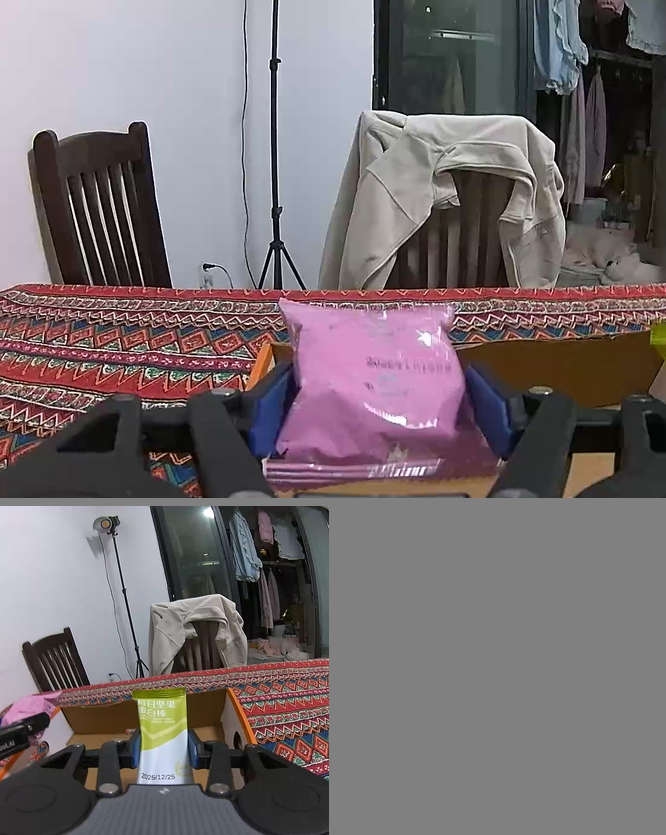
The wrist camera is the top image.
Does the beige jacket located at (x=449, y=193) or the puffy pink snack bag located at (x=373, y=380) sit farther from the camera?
the beige jacket
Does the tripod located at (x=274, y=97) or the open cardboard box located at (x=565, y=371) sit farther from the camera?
the tripod
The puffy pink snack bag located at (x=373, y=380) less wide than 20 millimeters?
no
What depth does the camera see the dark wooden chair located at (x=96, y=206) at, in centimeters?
74.5 centimeters
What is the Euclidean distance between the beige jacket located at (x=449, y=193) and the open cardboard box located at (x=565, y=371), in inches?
30.9 inches
